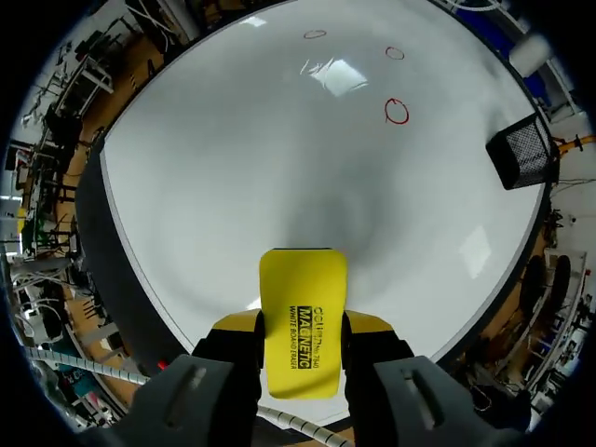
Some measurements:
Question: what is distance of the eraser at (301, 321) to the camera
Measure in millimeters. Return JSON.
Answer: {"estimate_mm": 93}

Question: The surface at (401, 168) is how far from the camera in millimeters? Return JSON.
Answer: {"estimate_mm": 165}

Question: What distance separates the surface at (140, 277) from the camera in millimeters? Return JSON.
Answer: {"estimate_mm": 181}

